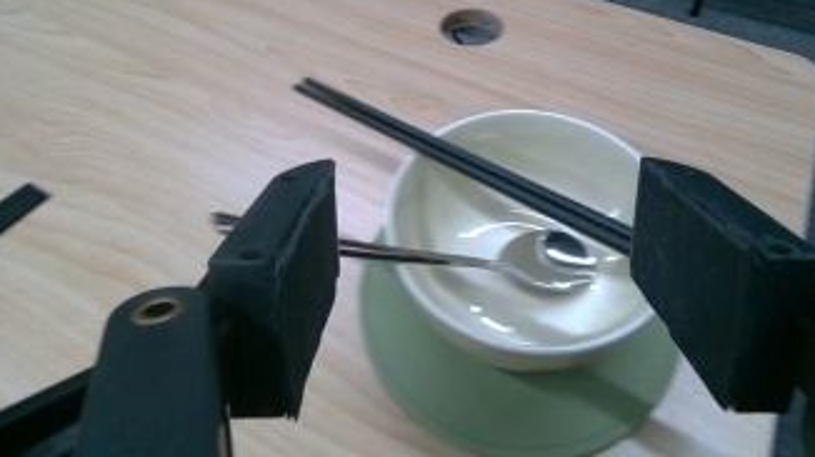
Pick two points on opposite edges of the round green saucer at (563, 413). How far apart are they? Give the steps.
True size: about 13.1 cm
Opposite edges: (369, 345), (653, 404)
Apparent size = sqrt((653 - 369)^2 + (404 - 345)^2) = 290 px
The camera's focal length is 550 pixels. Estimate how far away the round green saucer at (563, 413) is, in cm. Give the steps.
Depth = focal length * true size / apparent size = 550 * 13.1 / 290 = 24.8 cm
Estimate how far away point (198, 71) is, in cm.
39.6
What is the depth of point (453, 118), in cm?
36.2
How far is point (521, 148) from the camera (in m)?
0.27
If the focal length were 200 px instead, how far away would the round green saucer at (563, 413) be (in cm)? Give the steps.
Depth = focal length * true size / apparent size = 200 * 13.1 / 290 = 9.0 cm
